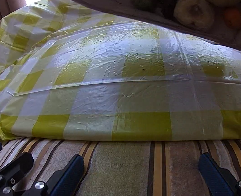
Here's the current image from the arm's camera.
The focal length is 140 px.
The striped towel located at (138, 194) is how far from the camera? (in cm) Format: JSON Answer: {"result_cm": 8.2}
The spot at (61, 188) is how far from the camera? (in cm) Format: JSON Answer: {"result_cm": 6.9}
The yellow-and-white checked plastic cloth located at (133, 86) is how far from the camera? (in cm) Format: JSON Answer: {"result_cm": 16.7}
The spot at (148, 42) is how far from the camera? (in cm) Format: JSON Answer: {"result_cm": 23.6}
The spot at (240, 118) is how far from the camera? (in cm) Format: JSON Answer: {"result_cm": 10.9}
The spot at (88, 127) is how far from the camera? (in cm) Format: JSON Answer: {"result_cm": 14.1}
